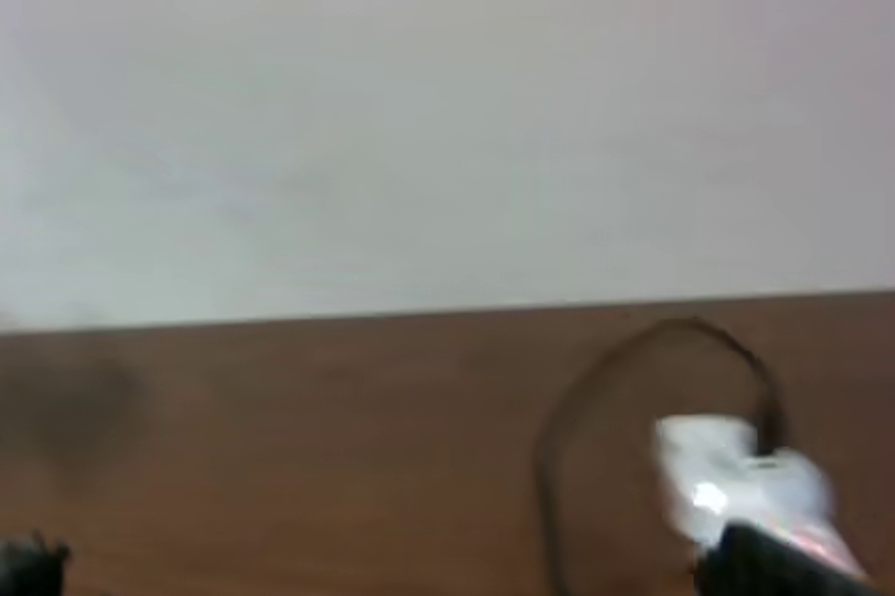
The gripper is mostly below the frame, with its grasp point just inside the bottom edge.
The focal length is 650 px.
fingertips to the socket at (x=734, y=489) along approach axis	20 cm
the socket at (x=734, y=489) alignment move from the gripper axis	18 cm right / 12 cm down
